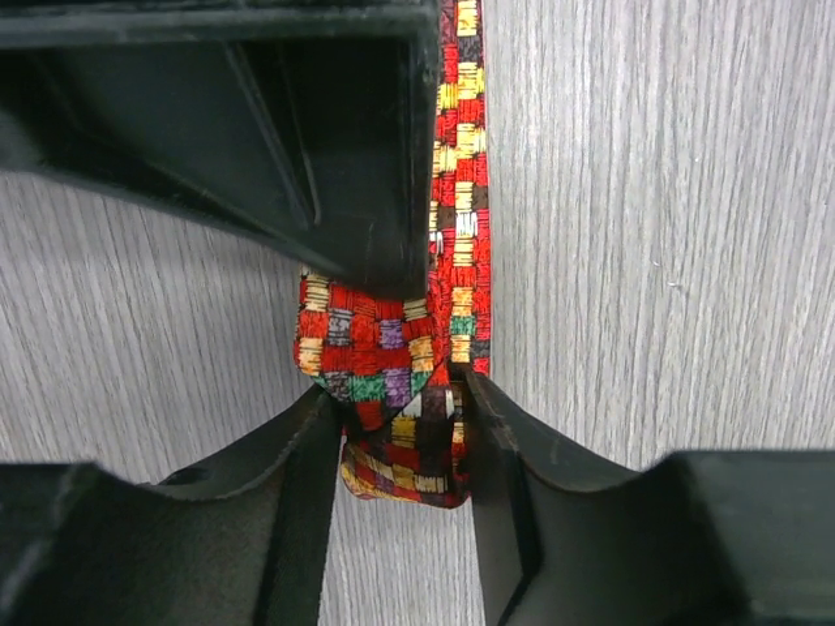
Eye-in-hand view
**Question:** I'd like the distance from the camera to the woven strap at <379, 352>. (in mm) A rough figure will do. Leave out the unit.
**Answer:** 121

